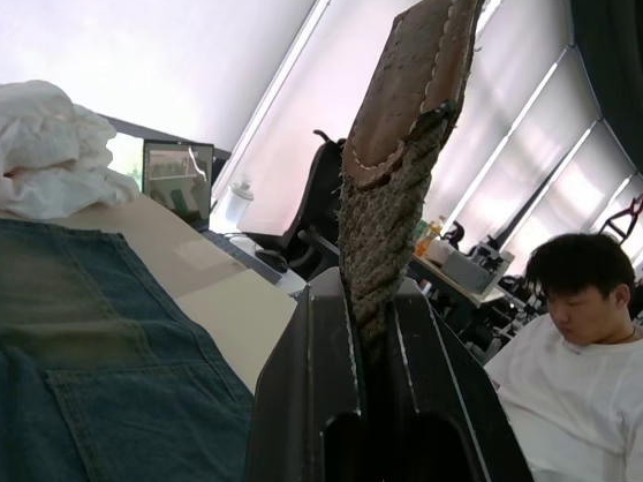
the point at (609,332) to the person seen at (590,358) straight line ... 73 mm
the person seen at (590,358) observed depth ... 1014 mm
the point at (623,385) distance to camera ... 930 mm
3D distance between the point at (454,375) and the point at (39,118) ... 579 mm
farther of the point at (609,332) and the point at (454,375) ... the point at (609,332)
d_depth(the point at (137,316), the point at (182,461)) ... 122 mm
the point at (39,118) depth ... 507 mm
